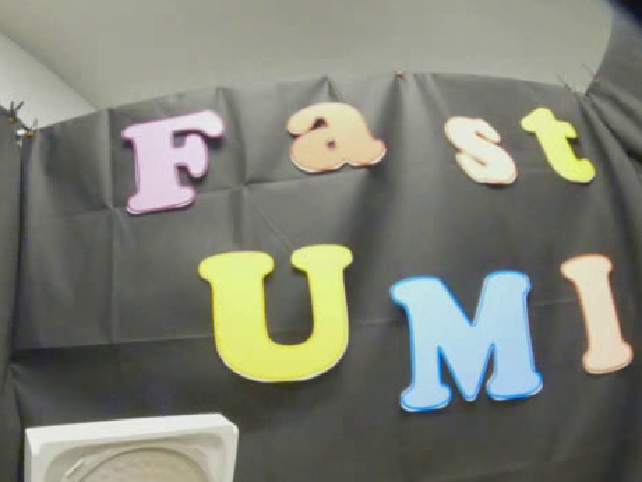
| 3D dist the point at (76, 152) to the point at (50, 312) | 61 centimeters |
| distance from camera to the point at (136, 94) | 318 centimeters |
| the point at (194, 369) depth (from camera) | 94 centimeters |
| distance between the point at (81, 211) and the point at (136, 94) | 246 centimeters |
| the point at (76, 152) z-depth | 126 centimeters |
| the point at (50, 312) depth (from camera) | 100 centimeters |
